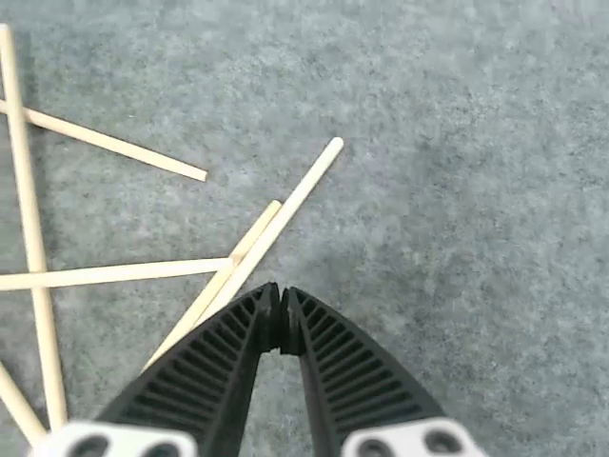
the spot at pixel (48, 251) further than 0.071 meters from cam
Return a boolean.
=> true
What distance separates the spot at pixel (34, 343) from the spot at pixel (410, 15) (metres)? Roughly is fine. Reply in plain English.
=> The distance of the spot at pixel (34, 343) from the spot at pixel (410, 15) is about 0.22 meters.
depth from camera for the spot at pixel (34, 343)
Give it in metres. Roughly is fine. Reply in plain English.
=> The spot at pixel (34, 343) appears at a camera distance of 0.16 meters.
Which is closest to the camera between the spot at pixel (410, 15) and the spot at pixel (406, 268)? Reply in plain English.
=> Comparing the spot at pixel (410, 15) with the spot at pixel (406, 268), the nearer to the camera is the spot at pixel (406, 268).
Find the distance between the spot at pixel (42, 57) and the camera. Give it in metres. Roughly is fine. Reply in plain English.
=> Relative to the camera, the spot at pixel (42, 57) sits at a depth of 0.21 meters.
does the camera sit more than 0.4 meters from the spot at pixel (248, 283)
Return a boolean.
=> false
